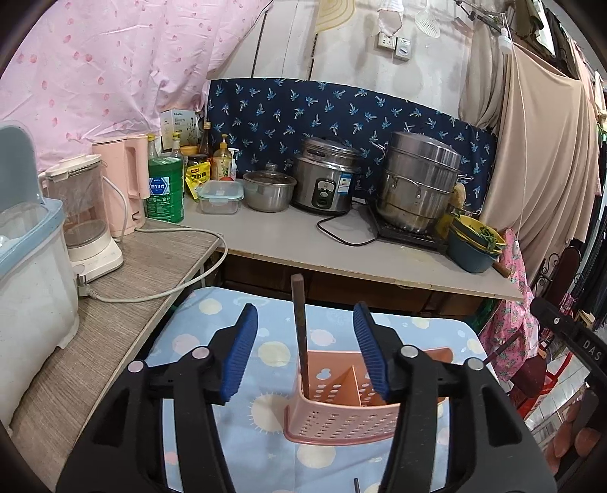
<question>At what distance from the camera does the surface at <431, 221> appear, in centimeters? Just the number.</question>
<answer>73.2</answer>
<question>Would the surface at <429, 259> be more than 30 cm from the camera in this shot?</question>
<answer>yes</answer>
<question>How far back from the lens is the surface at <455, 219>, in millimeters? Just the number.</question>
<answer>689</answer>
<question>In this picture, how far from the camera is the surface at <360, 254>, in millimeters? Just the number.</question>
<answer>641</answer>
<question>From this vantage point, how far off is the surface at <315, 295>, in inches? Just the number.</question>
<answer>28.1</answer>
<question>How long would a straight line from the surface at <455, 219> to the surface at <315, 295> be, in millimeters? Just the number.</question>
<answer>553</answer>
